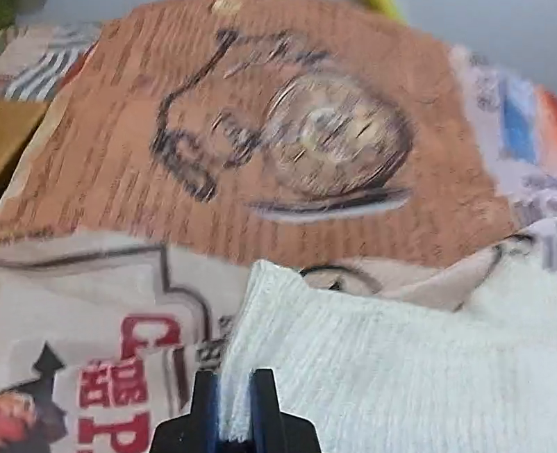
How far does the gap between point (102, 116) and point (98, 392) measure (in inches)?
9.81

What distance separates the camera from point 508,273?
23.2 cm

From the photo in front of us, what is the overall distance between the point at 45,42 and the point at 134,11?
0.863ft

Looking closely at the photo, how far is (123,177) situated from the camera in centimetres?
30.3

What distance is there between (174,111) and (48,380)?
0.25 m

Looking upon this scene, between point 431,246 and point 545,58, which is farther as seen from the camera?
point 545,58

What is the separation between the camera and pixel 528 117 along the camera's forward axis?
0.45 m

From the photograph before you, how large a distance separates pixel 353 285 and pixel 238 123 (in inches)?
7.36

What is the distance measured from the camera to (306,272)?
0.29m

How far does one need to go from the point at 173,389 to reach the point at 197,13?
1.297 feet

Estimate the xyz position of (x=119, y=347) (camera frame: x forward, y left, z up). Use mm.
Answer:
(223, 90, -67)

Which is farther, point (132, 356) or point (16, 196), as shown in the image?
point (16, 196)

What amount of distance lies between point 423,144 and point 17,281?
13.01 inches

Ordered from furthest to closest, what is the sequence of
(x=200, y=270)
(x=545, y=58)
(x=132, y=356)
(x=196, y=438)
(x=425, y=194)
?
(x=545, y=58) > (x=425, y=194) > (x=200, y=270) > (x=132, y=356) > (x=196, y=438)

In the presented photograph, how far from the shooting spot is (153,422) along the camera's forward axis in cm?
18.5

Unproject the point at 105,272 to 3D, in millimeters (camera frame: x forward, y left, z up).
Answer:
(256, 110, -28)

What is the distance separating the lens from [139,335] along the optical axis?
0.23m

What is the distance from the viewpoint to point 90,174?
302mm

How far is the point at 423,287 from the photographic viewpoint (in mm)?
224

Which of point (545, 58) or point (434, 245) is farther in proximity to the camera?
point (545, 58)

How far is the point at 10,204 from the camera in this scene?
28.5 centimetres

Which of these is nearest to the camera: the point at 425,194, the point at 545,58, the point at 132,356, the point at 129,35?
the point at 132,356

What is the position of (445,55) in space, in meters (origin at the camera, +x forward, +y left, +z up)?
(0.477, -0.211, 0.217)
